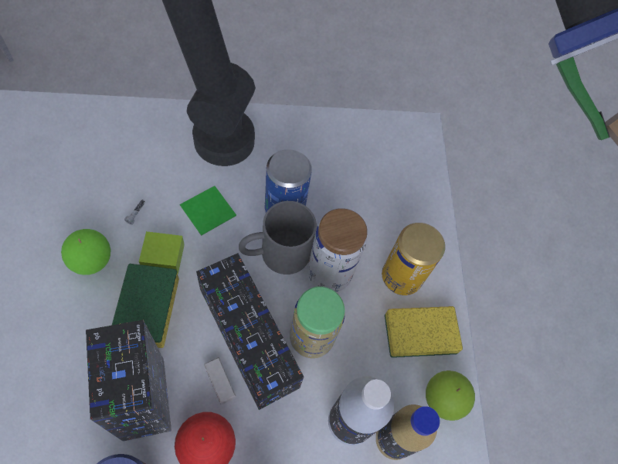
the box near <127, 381> depth (from camera) (inches) ... 24.3
d(the box near <127, 381>, the spot at pixel <239, 56>) (inches) ... 59.0
measured depth of the bottle near <408, 431> (inches) ... 25.9
the spot at pixel <305, 313> camera depth (inches) ... 28.5
the can near <412, 258> depth (inches) ... 30.5
depth to the spot at pixel <239, 56> (inches) ... 75.4
